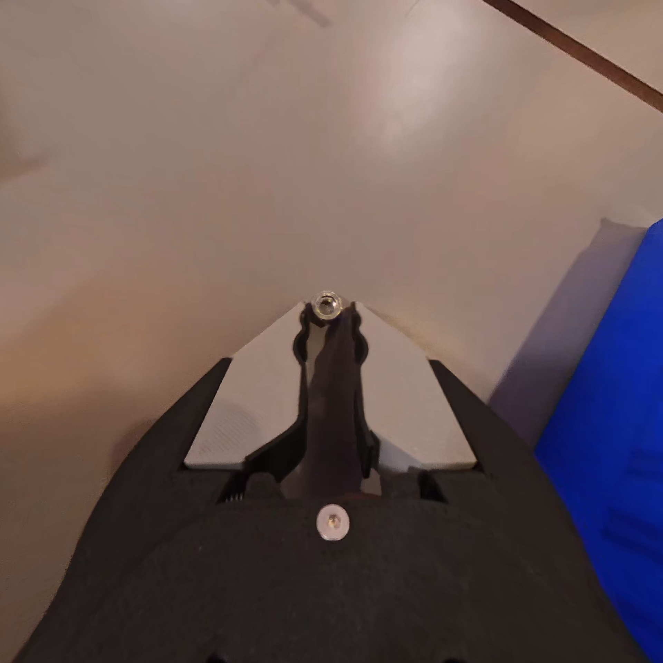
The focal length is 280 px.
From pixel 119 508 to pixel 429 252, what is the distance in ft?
0.577

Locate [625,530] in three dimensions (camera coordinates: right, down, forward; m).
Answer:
(0.091, 0.061, 0.086)

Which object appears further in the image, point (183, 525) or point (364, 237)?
point (364, 237)

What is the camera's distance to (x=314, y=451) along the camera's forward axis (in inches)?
5.45

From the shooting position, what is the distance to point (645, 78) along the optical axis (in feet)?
0.741

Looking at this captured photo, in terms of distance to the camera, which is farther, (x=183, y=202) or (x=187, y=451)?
(x=183, y=202)

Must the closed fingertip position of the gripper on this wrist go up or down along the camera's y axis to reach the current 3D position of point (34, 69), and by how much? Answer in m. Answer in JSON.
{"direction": "up", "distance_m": 0.152}

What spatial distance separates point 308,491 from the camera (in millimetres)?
134

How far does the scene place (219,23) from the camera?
0.656ft

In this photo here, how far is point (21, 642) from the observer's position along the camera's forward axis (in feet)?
0.368

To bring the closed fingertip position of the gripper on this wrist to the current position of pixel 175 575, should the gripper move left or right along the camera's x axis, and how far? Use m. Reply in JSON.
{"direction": "left", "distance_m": 0.024}

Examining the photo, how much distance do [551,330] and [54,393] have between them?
26.9cm

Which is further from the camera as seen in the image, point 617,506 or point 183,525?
point 617,506

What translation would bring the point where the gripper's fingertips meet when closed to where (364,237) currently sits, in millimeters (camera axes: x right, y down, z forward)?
(21, -43, 17)

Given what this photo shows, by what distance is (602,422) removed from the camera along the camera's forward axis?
11.9cm

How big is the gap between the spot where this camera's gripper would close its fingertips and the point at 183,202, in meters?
0.108

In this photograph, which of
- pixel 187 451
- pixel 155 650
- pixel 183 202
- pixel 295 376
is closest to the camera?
pixel 155 650

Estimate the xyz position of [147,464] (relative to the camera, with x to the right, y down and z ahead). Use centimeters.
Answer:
(-4.1, 3.0, 6.2)

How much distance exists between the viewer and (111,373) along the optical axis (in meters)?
0.139

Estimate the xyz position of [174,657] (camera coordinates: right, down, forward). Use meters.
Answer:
(-0.020, 0.043, 0.036)

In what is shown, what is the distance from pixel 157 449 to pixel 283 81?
23.8cm

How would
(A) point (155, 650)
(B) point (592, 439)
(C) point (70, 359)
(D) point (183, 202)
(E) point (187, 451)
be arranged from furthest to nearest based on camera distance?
(D) point (183, 202) > (C) point (70, 359) > (B) point (592, 439) > (E) point (187, 451) > (A) point (155, 650)

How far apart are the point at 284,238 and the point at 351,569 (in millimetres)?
156

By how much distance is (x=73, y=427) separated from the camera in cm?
13.2

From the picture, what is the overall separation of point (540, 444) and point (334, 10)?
0.330 meters

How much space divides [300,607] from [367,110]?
0.249 metres

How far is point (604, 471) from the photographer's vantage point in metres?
0.104
